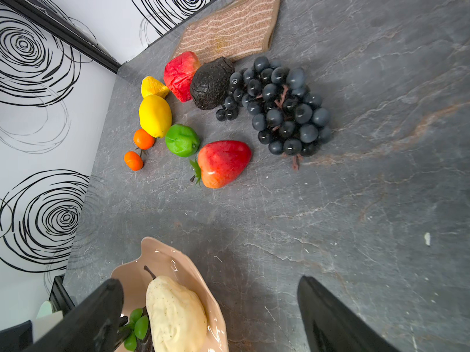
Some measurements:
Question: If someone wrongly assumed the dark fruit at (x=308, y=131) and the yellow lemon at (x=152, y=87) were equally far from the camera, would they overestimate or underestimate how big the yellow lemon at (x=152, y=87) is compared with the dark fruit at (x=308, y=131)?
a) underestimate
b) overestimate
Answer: a)

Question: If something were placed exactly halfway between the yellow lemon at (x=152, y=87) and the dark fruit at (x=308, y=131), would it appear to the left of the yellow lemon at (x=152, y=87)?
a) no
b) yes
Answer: a)

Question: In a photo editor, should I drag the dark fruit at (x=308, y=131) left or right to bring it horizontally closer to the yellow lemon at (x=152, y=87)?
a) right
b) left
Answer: b)

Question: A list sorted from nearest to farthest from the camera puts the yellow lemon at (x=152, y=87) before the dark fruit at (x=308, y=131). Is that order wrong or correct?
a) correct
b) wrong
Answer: b)

